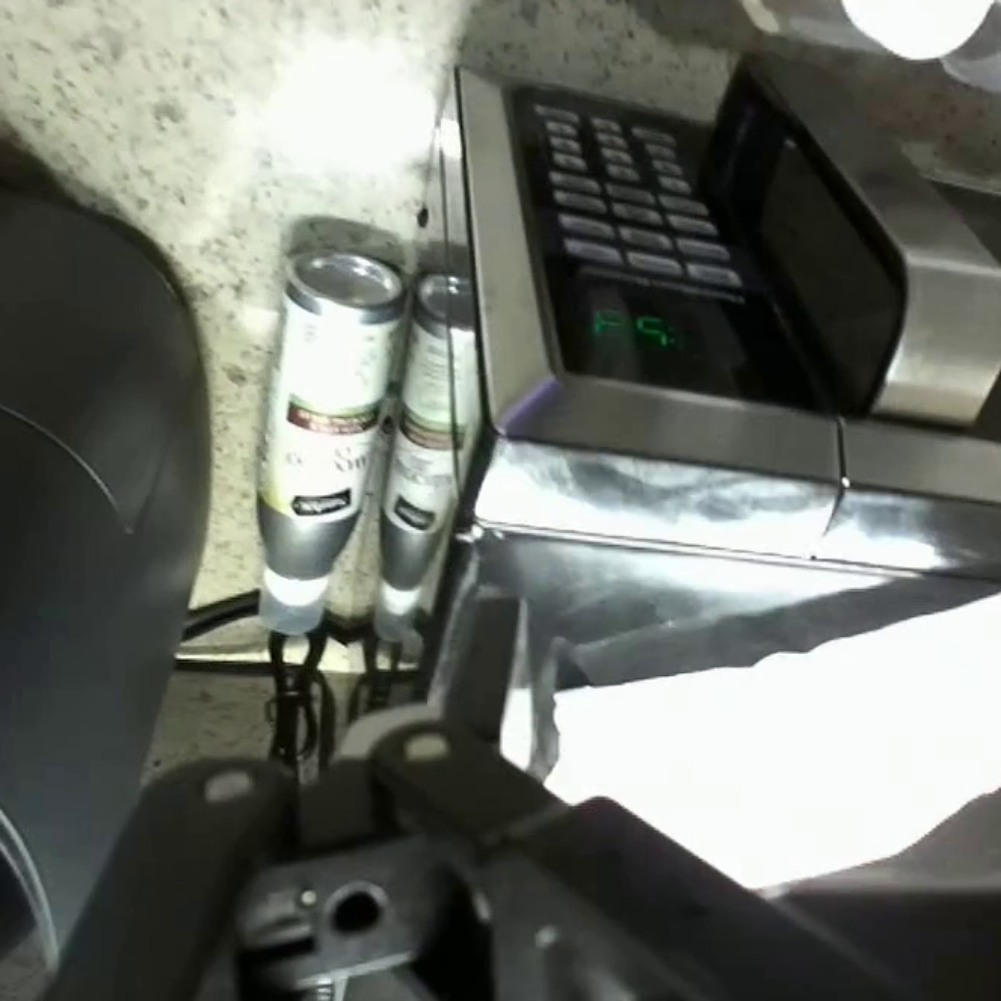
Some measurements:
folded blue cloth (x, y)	no folded blue cloth in view
